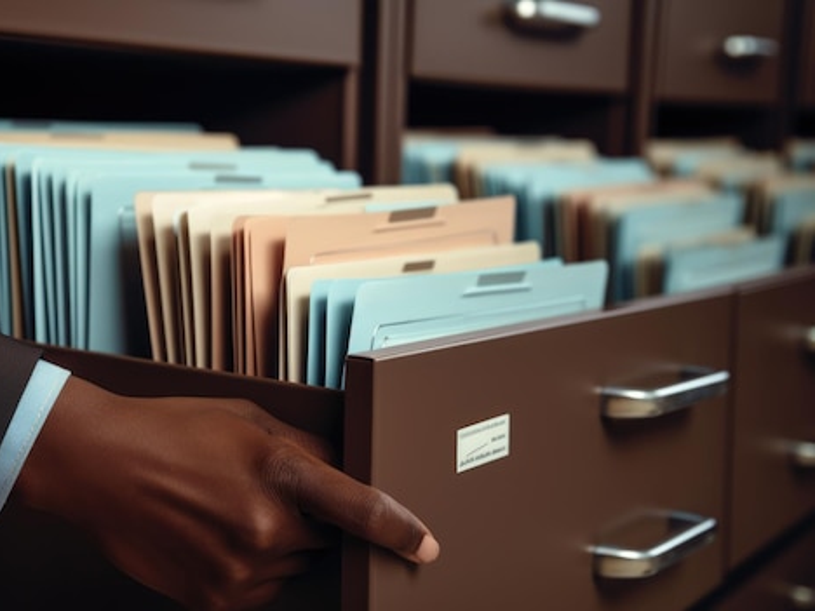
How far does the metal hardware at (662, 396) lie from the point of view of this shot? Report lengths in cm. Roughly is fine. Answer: approximately 132 centimeters
